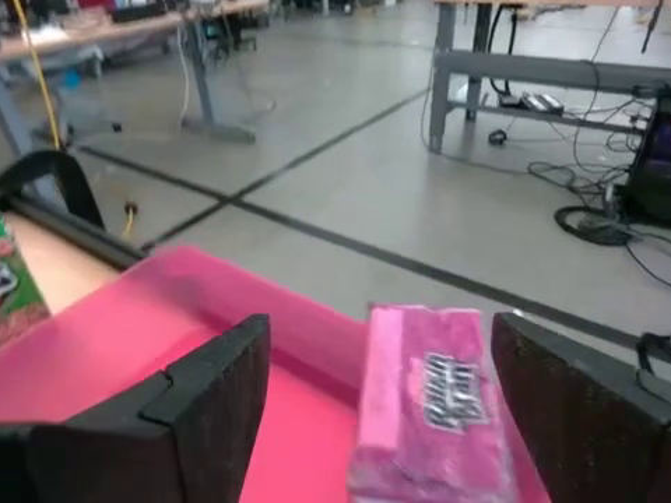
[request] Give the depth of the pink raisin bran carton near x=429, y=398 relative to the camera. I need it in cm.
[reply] around 12.8 cm
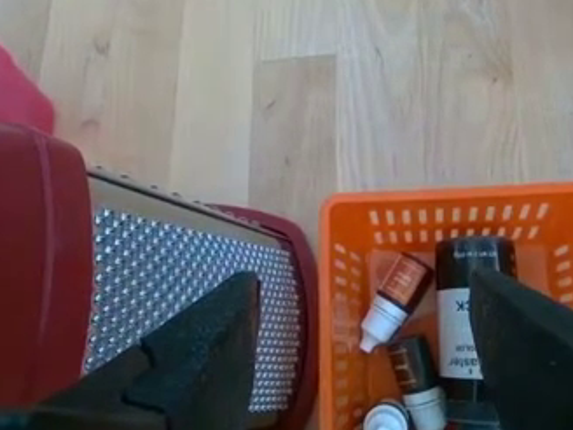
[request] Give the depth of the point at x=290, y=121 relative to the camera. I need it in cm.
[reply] around 31.1 cm
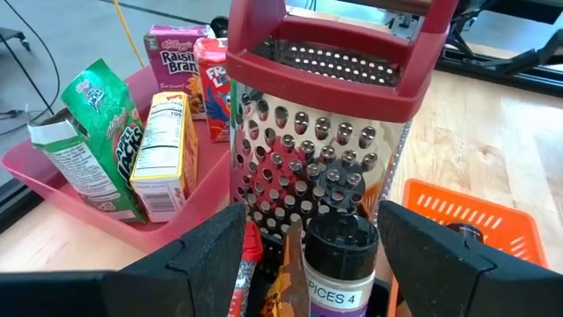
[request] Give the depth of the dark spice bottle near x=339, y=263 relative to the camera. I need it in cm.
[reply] around 16.0 cm
